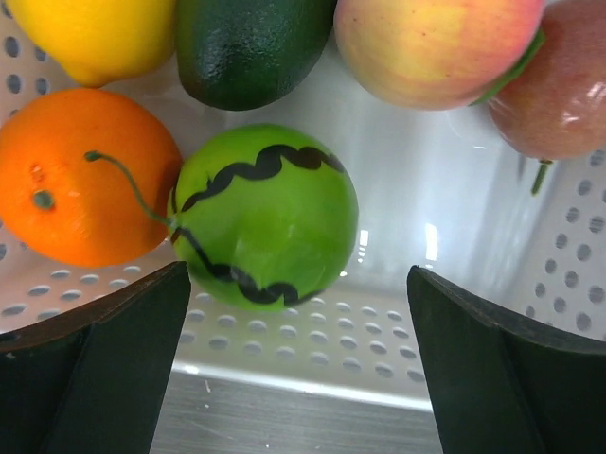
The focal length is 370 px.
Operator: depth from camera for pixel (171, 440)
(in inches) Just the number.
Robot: 10.7
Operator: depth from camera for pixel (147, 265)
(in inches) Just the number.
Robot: 8.1
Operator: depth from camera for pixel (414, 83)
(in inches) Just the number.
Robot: 5.0
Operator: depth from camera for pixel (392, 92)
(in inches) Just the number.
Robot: 5.4
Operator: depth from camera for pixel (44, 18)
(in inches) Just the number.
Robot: 5.0
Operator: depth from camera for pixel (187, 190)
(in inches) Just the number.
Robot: 5.5
